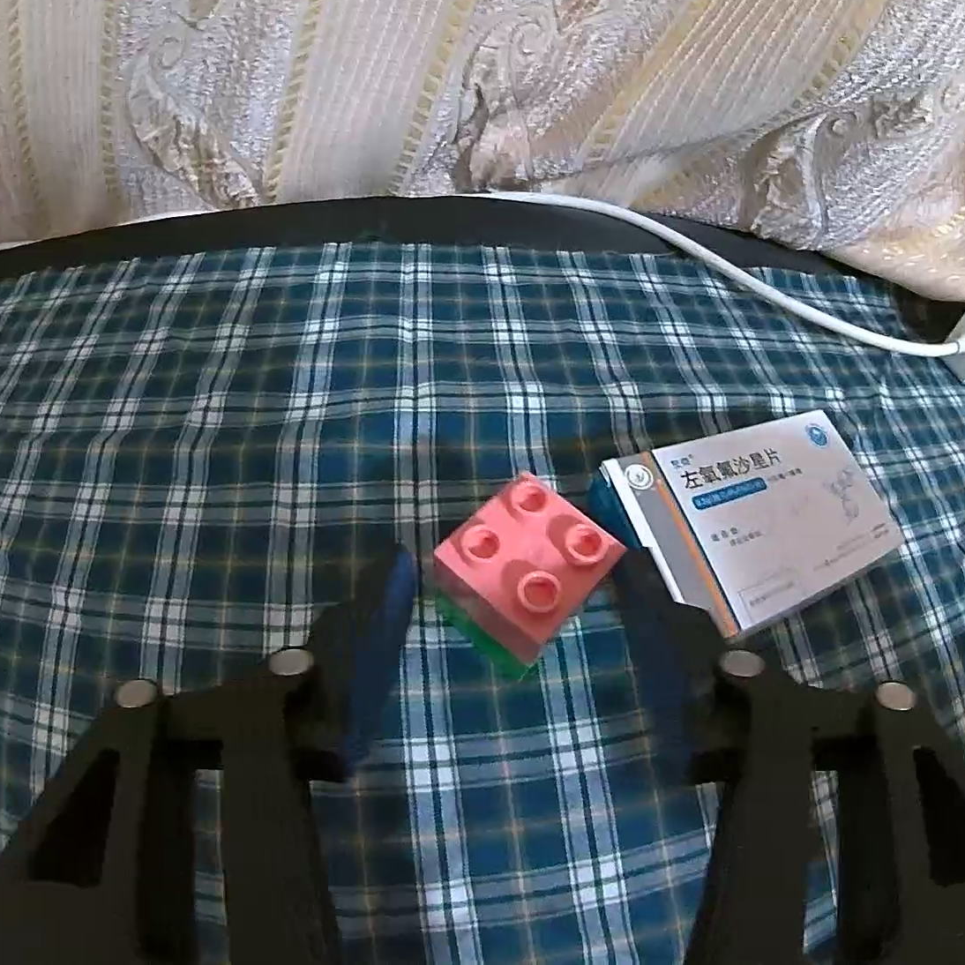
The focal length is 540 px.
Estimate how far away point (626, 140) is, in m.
0.235
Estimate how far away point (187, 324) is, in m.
0.195
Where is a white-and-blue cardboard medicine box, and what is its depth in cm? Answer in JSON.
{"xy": [759, 525], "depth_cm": 14.9}
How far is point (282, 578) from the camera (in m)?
0.138
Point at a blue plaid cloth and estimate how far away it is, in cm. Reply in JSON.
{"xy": [160, 454], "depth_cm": 15.5}
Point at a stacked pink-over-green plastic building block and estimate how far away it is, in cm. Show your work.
Position in the image: (526, 569)
Endpoints: (463, 523), (573, 615)
Size in the image = √((573 − 463)² + (615 − 523)²) = 143 px
Real size ≈ 3.0 cm
Distance = focal length × real size / size in the image = 540 × 3.0 / 143 = 11.3 cm
